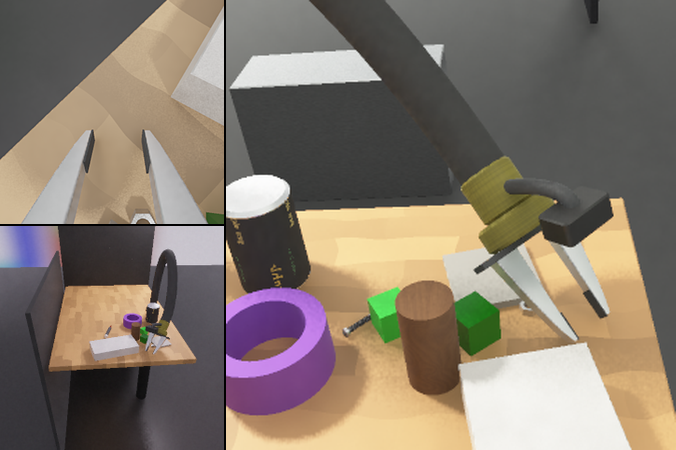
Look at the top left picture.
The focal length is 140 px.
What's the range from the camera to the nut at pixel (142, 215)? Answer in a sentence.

It's 0.097 m away.

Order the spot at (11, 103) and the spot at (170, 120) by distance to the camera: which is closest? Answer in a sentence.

The spot at (170, 120) is closest.

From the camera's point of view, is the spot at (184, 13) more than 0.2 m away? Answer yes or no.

no

